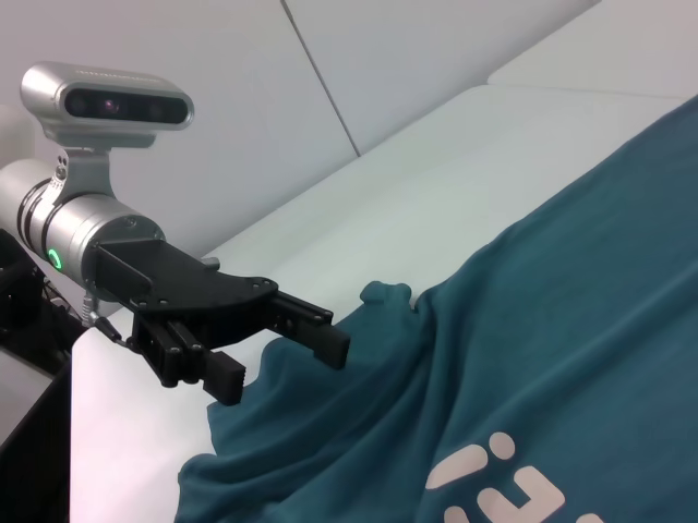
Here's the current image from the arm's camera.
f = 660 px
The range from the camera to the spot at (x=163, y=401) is 561 millimetres.
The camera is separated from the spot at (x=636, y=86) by 646 millimetres.
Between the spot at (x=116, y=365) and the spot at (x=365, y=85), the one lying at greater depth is the spot at (x=365, y=85).
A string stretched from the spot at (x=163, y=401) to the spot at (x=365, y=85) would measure 527 millimetres.
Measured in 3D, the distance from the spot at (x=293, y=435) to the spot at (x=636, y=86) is 475 millimetres.
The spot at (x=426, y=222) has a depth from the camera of 622 millimetres.
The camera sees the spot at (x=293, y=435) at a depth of 423 millimetres.
